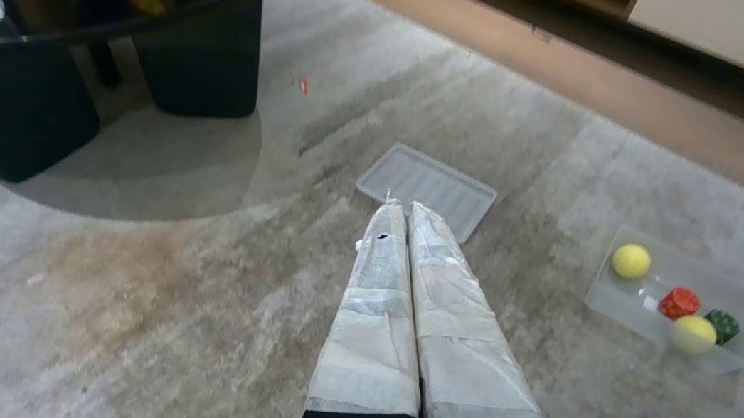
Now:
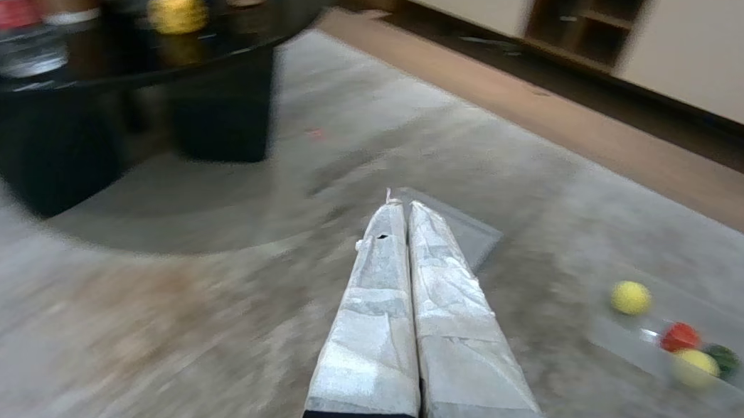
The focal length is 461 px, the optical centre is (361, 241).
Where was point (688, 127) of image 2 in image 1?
[699, 75]
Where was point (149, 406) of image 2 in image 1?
[137, 381]
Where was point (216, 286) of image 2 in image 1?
[202, 253]
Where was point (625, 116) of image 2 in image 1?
[633, 64]
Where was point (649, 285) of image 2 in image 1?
[650, 248]
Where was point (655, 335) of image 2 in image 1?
[655, 300]
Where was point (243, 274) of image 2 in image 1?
[230, 240]
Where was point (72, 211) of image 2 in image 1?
[43, 175]
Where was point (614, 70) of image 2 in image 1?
[624, 12]
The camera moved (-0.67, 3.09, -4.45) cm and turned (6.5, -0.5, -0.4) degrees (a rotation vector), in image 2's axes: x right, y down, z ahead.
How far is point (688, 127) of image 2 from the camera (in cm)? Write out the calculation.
Match in image 1: (699, 75)
Lens distortion: small
Without the rotation = (699, 75) rotated by (-6.5, 0.5, 0.4) degrees = (695, 133)
Shift in x = 695 - 688 = 7 px, too small to triangulate
Estimated depth ≈ 154.0 cm
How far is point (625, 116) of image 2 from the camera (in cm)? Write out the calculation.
Match in image 1: (633, 64)
Lens distortion: small
Without the rotation = (633, 64) rotated by (-6.5, 0.5, 0.4) degrees = (630, 123)
Shift in y = 123 - 116 = 7 px, too small to triangulate
Estimated depth ≈ 155.8 cm
